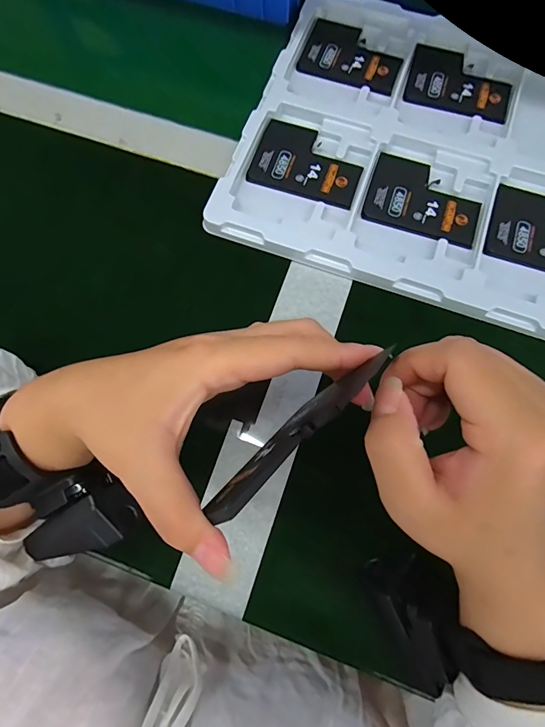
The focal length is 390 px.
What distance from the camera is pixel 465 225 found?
1.041 ft

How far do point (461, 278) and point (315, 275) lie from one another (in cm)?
11.0

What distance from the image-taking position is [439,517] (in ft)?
0.49

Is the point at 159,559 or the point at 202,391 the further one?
the point at 159,559

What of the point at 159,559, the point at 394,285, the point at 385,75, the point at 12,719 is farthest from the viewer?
the point at 385,75

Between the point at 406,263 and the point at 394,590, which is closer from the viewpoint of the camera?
the point at 394,590

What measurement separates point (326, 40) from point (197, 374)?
0.39 meters

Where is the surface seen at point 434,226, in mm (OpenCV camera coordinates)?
(131, -112, 316)

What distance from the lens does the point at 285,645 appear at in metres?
0.27

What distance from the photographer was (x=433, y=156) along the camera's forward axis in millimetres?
335

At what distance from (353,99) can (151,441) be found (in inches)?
14.07

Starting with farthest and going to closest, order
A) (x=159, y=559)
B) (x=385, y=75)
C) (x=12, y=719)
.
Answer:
(x=385, y=75)
(x=159, y=559)
(x=12, y=719)

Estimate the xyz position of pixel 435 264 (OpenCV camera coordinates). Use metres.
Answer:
(0.127, -0.076, 0.302)

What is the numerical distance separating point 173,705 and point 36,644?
0.08m

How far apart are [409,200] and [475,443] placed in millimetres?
247

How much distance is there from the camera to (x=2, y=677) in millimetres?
174

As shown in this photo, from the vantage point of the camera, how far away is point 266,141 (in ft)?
1.12

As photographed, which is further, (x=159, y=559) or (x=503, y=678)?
(x=159, y=559)

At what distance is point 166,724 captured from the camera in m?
0.19

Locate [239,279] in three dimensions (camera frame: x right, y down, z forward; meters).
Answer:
(-0.028, -0.071, 0.327)

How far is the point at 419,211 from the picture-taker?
319 millimetres

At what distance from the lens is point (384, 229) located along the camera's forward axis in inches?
12.39

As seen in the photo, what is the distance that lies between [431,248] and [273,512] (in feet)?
0.77
